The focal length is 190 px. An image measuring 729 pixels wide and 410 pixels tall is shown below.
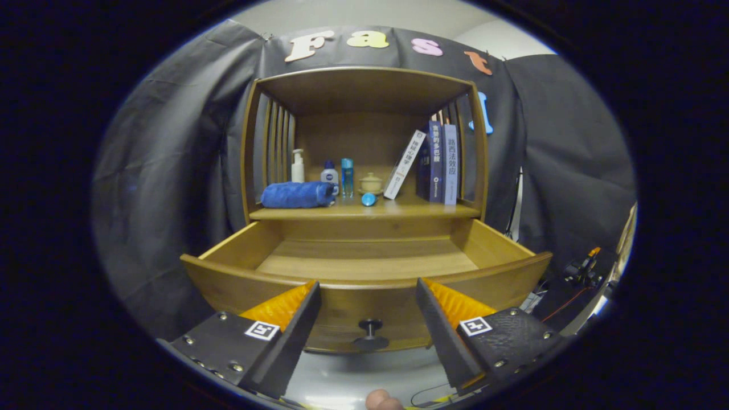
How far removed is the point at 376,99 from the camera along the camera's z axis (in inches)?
19.50

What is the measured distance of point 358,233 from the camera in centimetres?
50.0

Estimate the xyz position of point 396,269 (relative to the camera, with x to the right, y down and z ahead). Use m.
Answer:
(0.057, 0.134, 0.369)

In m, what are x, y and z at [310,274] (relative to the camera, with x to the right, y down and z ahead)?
(-0.115, 0.141, 0.342)

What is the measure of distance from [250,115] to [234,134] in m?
0.464

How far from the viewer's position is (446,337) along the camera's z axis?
0.067 m

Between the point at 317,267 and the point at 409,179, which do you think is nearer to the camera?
the point at 317,267

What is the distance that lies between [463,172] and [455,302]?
45.1cm

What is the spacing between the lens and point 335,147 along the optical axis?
25.75 inches

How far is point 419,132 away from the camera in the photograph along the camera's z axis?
49.2 cm

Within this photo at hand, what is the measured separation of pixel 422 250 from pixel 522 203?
92.9cm

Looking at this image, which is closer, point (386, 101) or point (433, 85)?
point (433, 85)

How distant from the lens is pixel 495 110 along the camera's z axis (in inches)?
26.65

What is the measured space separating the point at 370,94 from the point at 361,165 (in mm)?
309

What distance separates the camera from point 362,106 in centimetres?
55.9

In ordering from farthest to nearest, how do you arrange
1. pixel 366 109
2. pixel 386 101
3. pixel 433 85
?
pixel 366 109 > pixel 386 101 > pixel 433 85

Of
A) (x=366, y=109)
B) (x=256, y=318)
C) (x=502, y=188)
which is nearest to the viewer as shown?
(x=256, y=318)

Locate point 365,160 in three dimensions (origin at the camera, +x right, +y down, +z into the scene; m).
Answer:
(-0.010, -0.223, 0.674)

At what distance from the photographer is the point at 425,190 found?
1.798ft

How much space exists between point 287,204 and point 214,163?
54.4 cm

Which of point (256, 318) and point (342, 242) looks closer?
point (256, 318)

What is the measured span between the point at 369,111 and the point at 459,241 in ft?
1.981

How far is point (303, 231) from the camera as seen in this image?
49.3 cm
